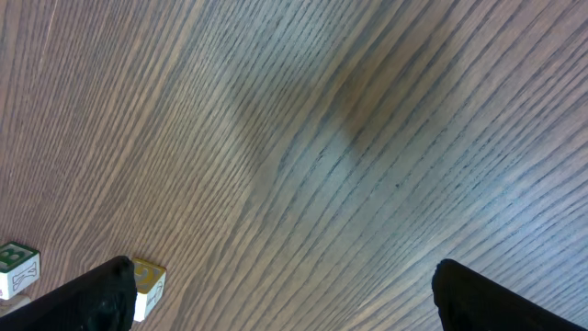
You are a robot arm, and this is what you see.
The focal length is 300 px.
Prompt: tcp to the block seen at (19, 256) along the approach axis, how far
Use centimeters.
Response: Still 12.8 centimeters.

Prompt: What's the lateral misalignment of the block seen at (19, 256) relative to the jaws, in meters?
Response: Should be 0.239 meters left.

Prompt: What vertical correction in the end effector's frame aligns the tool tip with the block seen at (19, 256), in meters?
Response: Go 0.110 meters down.

